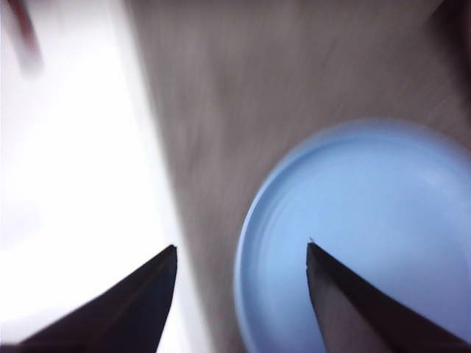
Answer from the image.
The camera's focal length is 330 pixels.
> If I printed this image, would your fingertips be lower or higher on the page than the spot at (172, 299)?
Higher
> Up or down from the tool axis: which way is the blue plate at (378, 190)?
Down
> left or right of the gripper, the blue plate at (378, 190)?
Right
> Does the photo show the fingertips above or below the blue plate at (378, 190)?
Below
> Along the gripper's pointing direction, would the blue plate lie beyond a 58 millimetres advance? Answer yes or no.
Yes
